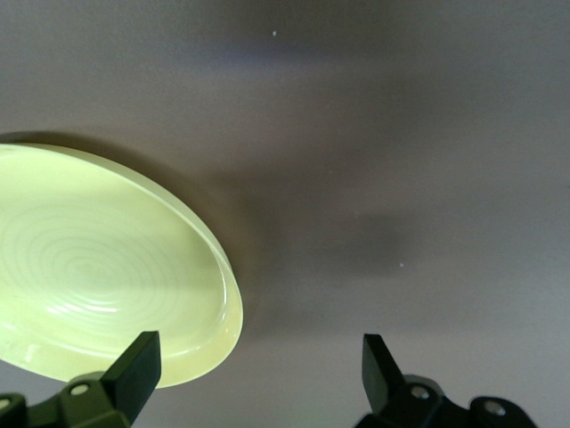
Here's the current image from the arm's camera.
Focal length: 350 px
> Along the camera's viewing axis, how much farther is the spot at column 408, row 346 than the spot at column 393, row 128?
A. 13 cm
B. 9 cm
B. 9 cm
> If you stretched a string from the spot at column 505, row 301 straight to the spot at column 517, row 193, how long would it be?
A. 26 cm
B. 4 cm
C. 8 cm
D. 14 cm
C. 8 cm
> Is the camera closer to the spot at column 505, row 301 than to the spot at column 517, row 193?
A. Yes
B. No
B. No
> Depth check: is the spot at column 505, row 153 in front of the spot at column 84, row 300 from the camera's point of view?
A. No
B. Yes
B. Yes
